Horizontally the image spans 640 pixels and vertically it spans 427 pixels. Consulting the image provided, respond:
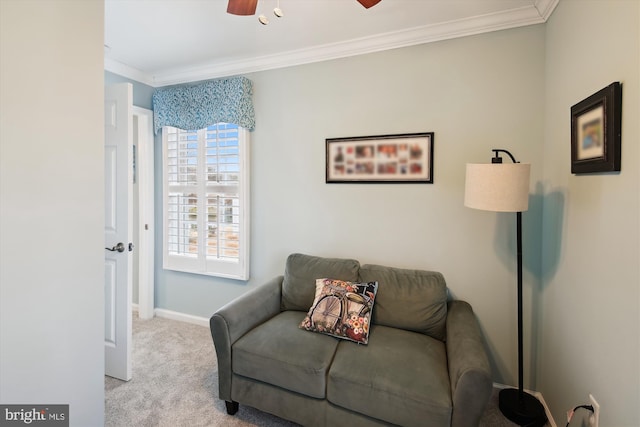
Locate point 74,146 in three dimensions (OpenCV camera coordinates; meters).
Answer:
(-1.16, -0.32, 1.48)

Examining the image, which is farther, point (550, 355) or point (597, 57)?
point (550, 355)

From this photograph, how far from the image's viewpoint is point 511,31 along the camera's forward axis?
7.00ft

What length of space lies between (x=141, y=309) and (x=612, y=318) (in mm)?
3855

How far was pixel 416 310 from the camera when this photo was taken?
210 centimetres

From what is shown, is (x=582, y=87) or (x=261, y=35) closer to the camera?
(x=582, y=87)

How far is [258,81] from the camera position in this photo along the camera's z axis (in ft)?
9.57

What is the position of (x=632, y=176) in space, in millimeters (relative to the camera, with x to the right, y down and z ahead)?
(1182, -140, 1184)

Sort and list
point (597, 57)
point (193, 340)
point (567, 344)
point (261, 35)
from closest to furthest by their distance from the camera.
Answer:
point (597, 57)
point (567, 344)
point (261, 35)
point (193, 340)

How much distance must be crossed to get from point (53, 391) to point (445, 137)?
2699 millimetres

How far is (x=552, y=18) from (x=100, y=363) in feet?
10.8

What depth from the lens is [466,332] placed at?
1794 mm

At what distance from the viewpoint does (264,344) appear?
6.21ft

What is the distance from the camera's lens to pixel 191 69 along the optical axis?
3129 millimetres

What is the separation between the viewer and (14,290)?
1269 mm

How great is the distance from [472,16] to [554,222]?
148 cm

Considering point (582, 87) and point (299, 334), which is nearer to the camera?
point (582, 87)

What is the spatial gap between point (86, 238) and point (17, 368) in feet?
1.92

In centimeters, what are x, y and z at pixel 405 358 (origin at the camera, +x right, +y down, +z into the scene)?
(48, 81, 175)

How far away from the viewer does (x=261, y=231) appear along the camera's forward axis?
9.73ft

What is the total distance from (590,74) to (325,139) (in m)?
1.72

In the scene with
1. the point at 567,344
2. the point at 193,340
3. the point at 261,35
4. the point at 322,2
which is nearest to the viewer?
the point at 567,344

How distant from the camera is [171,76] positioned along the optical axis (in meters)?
3.24
